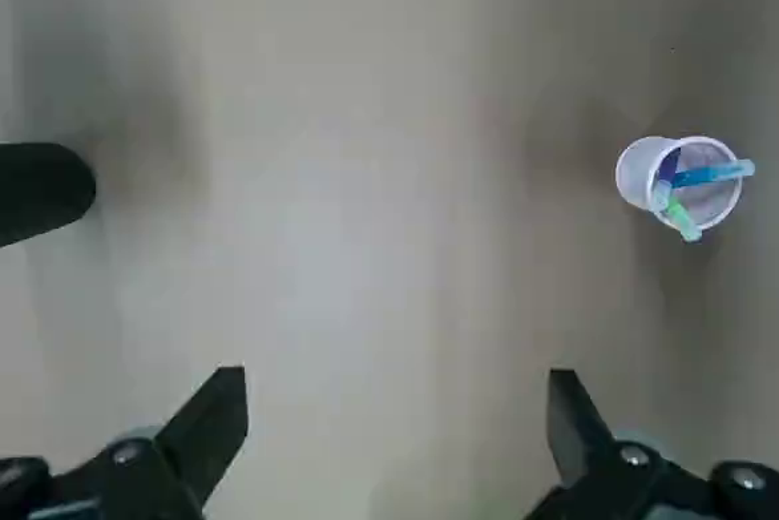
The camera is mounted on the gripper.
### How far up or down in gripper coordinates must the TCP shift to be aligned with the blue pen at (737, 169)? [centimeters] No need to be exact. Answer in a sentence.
You'd move 5 centimeters up.

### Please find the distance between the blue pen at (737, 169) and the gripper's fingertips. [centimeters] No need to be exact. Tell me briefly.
Around 45 centimeters, I'd say.

